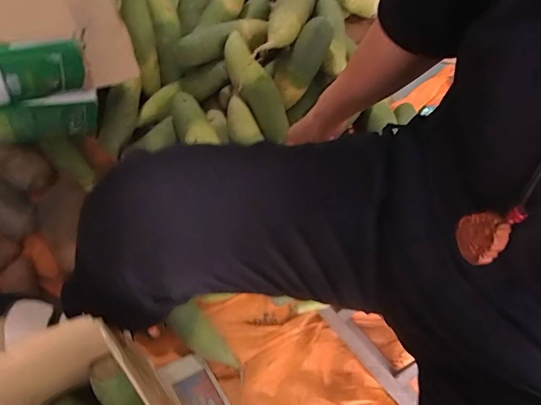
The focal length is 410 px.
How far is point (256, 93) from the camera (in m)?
0.694
